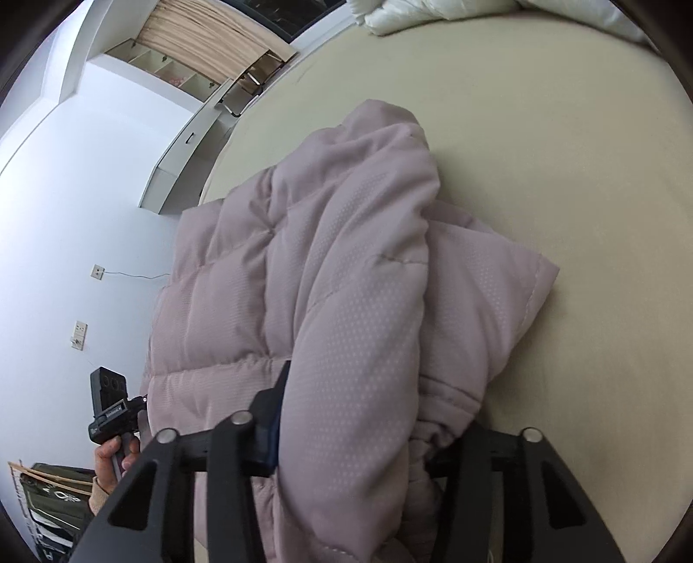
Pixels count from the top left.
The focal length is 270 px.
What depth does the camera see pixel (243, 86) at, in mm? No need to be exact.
1569
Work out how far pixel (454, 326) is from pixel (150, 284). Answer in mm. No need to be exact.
1816
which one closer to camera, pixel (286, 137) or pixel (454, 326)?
pixel (454, 326)
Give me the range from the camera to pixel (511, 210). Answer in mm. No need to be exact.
120
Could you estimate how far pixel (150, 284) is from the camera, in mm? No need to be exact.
1340
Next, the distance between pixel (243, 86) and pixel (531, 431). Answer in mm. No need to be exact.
2558
